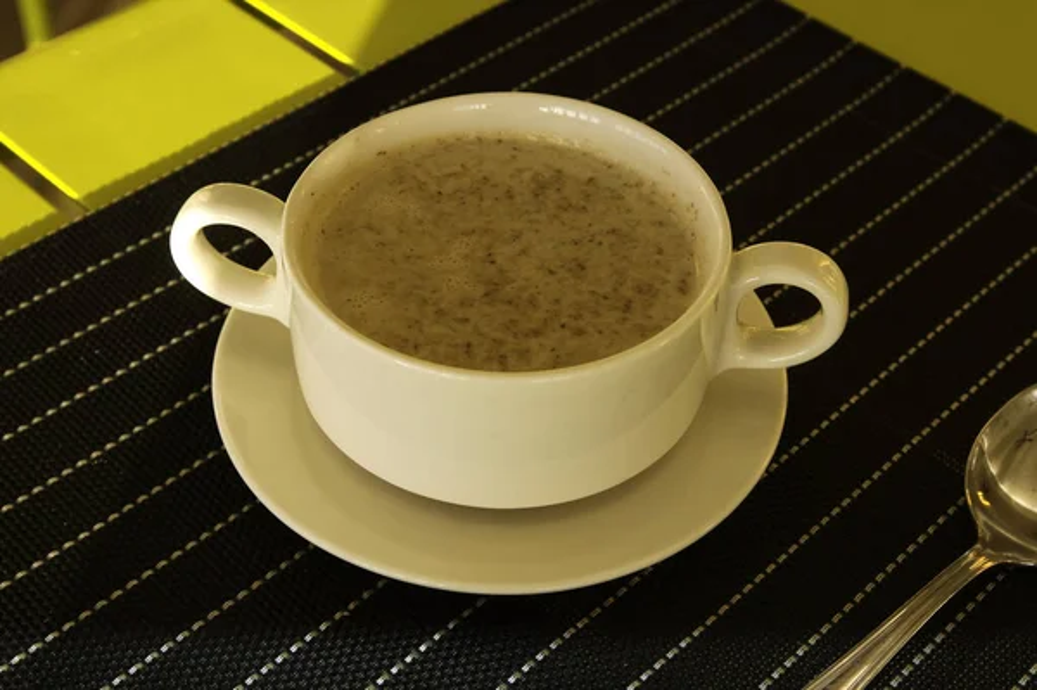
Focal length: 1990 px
Q: what is distance between the white saucer at pixel <477, 531> and the white ceramic cup at pixel <517, 405>
(a) 6 inches (b) 12 inches (c) 2 inches (d) 3 inches
A: (c) 2 inches
Q: What's the distance to the white saucer at pixel <477, 531> from the camera position?
(a) 35 inches (b) 19 inches
A: (b) 19 inches
Q: Figure out the depth difference between the surface at <944, 351> and the closer white ceramic cup at pixel <517, 405>
(a) 1 inch (b) 8 inches (c) 5 inches (d) 2 inches
A: (c) 5 inches
Q: What's the distance from my viewpoint to the surface at <403, 440>?
(a) 39 inches (b) 19 inches (c) 27 inches
A: (b) 19 inches
Q: Estimate depth: the surface at <251, 514>.
(a) 11 inches (b) 3 inches (c) 20 inches (d) 6 inches
A: (c) 20 inches
Q: Distance of the surface at <251, 514> relative to the surface at <944, 351>?
(a) 8 inches (b) 5 inches
A: (a) 8 inches
